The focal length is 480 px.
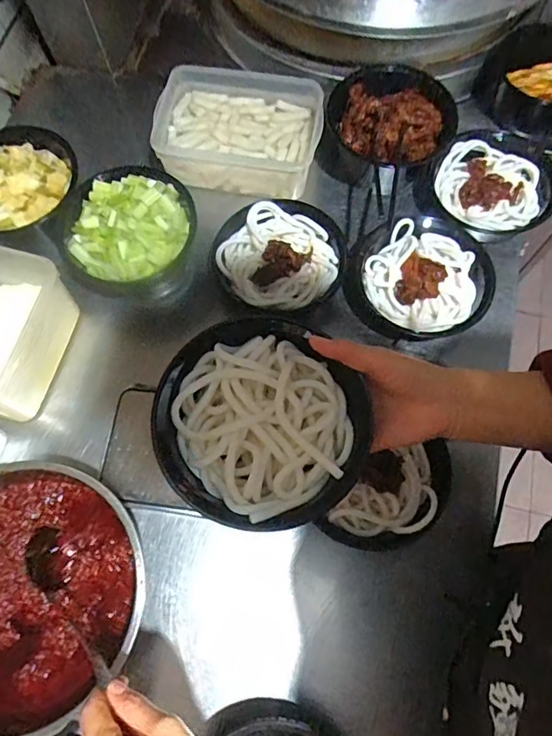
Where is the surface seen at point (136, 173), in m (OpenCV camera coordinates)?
(-0.180, -0.250, 0.618)

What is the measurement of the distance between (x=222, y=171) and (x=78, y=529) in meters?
0.49

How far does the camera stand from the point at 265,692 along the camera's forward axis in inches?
19.89

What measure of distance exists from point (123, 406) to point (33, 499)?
5.36 inches

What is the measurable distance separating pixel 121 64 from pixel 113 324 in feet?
1.76

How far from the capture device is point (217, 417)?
0.39m

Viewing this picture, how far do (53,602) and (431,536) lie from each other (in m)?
0.41

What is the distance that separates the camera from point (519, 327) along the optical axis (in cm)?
160.4

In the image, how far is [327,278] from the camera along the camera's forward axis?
61.7 centimetres

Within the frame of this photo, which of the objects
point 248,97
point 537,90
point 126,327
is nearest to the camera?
point 126,327

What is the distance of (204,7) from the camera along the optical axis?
0.95m

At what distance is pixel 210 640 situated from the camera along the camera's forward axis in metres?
0.53

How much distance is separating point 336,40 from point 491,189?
0.34 metres

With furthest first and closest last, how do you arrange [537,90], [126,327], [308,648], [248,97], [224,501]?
1. [537,90]
2. [248,97]
3. [126,327]
4. [308,648]
5. [224,501]

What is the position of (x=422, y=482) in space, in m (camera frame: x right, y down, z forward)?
(0.160, 0.125, 0.530)

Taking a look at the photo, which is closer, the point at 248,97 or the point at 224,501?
the point at 224,501

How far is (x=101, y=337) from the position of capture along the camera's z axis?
632mm

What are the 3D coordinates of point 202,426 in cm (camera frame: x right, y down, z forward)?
(-6.1, 4.8, 39.7)

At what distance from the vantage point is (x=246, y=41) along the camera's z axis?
84.4 centimetres

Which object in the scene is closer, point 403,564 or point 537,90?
point 403,564

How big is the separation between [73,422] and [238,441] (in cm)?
31.7

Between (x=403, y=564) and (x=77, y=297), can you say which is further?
(x=77, y=297)

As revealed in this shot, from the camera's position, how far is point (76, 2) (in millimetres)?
732
